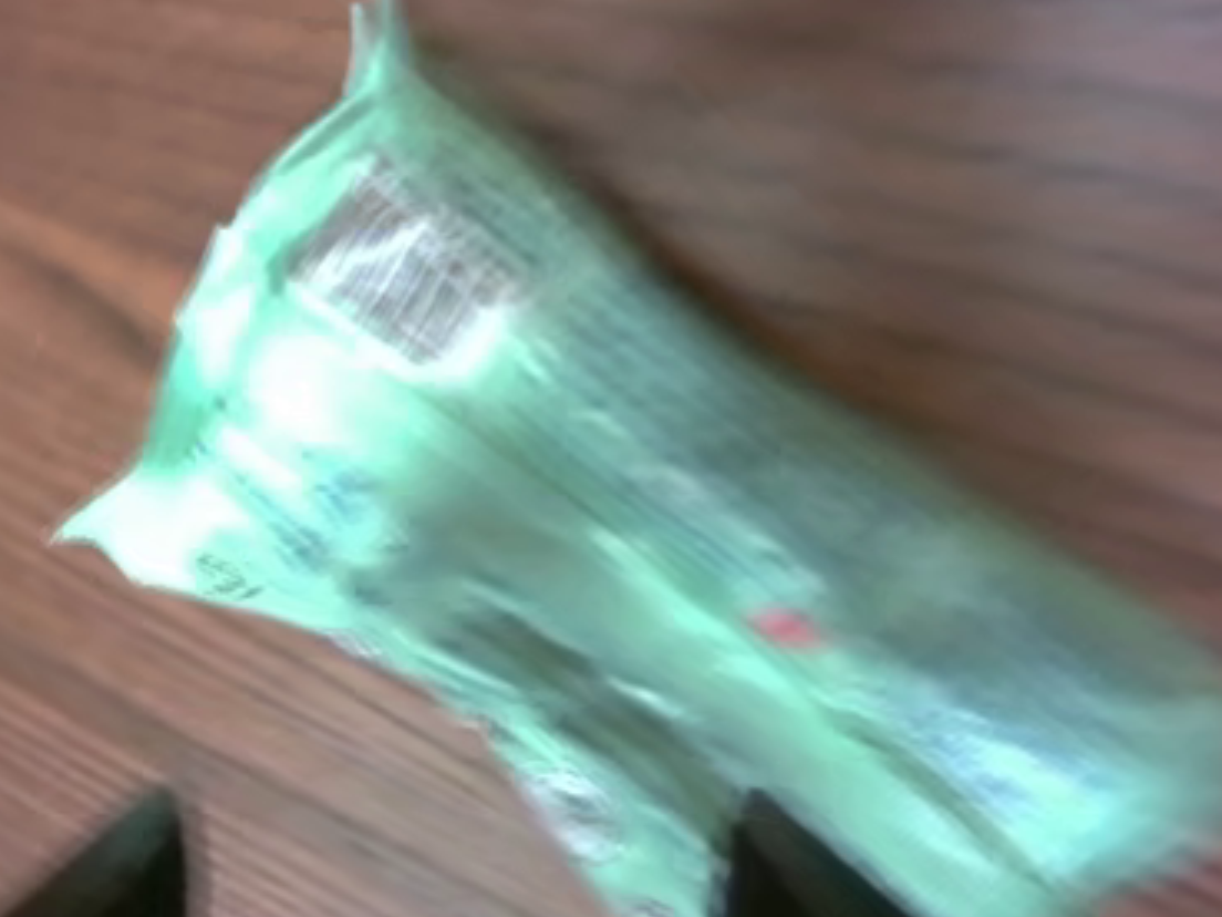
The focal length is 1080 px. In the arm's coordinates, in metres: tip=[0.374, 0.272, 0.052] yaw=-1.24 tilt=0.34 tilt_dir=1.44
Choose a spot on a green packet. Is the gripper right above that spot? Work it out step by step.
Green packet: at (479, 470)
Where the gripper would land: (546, 661)
Error right in the image ~ -0.007 m
Error up in the image ~ 0.025 m
Image right, in the arm's axes = (cos(yaw), sin(yaw)) = (cos(-1.24), sin(-1.24)) = (0.325, -0.946)
Image up, in the arm's axes = (-sin(yaw), cos(yaw)) = (0.946, 0.325)
Move = error right * image right + error up * image up = -0.007 * (0.325, -0.946) + 0.025 * (0.946, 0.325) = (0.021, 0.015) m
Target = tip + move = (0.374, 0.272) + (0.021, 0.015) = (0.395, 0.287) m
Length of the move = sqrt(0.021**2 + 0.015**2) = 0.026 m
Lined up (within 0.02 m)? 0.026 >= 0.02, so no
